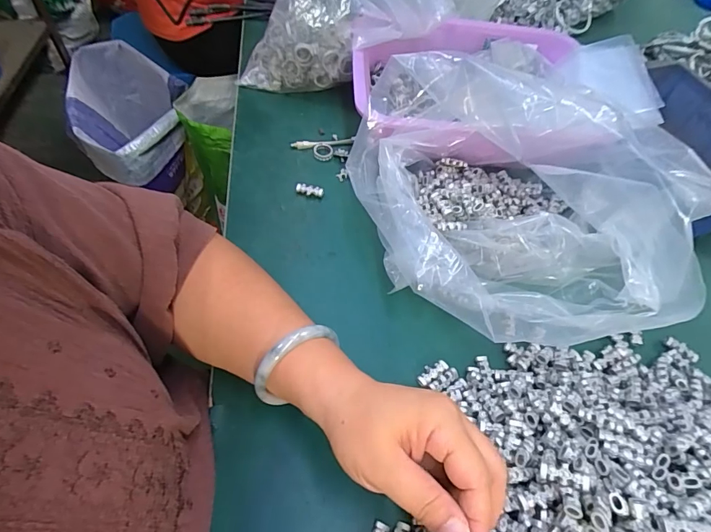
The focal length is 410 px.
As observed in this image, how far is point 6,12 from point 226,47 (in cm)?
103.4

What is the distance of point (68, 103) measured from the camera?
69.2 cm

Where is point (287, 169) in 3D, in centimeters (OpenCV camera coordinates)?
(-7.9, -11.2, 47.7)

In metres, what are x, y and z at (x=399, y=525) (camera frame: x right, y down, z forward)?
(0.032, 0.187, 0.297)

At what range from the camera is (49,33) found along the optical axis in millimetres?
1414

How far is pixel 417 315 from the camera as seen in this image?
0.402 metres

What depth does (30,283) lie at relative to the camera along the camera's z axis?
0.661 feet

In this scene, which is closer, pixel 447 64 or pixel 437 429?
pixel 437 429

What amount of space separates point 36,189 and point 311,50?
1.239ft

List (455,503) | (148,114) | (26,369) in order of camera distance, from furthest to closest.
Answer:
(148,114) → (455,503) → (26,369)

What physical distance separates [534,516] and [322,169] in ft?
1.262

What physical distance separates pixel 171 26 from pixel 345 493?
2.844 ft

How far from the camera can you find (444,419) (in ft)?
0.734

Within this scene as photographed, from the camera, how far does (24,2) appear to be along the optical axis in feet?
4.299

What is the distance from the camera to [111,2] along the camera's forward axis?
159.7cm

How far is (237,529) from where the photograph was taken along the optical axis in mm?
295

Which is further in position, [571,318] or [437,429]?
[571,318]

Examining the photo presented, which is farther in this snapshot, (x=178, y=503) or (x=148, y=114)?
(x=148, y=114)

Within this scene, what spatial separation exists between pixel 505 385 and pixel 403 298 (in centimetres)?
12.1

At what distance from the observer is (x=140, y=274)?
11.04 inches

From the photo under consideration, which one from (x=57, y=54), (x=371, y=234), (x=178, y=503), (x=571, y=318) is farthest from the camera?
(x=57, y=54)

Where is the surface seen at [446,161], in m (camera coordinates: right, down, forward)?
(0.103, -0.118, 0.467)

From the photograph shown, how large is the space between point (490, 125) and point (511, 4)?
44.9 cm
